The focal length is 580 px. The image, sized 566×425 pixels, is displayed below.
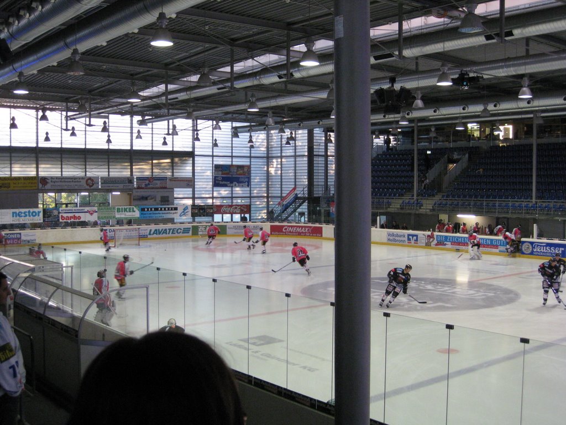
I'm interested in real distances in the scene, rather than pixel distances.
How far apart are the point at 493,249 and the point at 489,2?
14.1 m

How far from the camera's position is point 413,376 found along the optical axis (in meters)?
6.21

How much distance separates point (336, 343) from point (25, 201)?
29.5 meters

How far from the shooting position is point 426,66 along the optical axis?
2212cm

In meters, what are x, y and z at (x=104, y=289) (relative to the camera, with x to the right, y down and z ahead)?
(-3.61, 1.56, 11.74)

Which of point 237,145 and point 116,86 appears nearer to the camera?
point 116,86

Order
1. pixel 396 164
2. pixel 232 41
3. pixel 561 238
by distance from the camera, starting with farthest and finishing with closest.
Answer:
pixel 396 164 > pixel 561 238 > pixel 232 41

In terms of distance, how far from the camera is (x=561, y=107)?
30.9m

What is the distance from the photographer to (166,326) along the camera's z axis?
881 cm

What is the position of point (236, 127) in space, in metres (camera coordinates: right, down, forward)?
(-2.75, -5.03, 34.22)

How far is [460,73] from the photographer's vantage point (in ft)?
50.9

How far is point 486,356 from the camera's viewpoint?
5.87 m

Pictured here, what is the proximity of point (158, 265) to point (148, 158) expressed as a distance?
740 inches

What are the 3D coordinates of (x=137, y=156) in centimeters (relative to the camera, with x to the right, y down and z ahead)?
(-961, -367, 3838)

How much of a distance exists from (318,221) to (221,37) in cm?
1777

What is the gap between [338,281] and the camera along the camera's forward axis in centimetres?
476

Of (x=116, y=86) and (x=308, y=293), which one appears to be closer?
(x=308, y=293)

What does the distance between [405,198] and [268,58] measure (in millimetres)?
18515

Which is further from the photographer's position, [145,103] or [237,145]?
[237,145]

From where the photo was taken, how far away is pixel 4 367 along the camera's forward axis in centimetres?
381

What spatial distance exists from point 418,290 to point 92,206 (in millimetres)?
24170

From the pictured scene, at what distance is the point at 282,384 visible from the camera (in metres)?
7.09

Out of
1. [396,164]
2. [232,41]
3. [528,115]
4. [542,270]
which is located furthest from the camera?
[396,164]
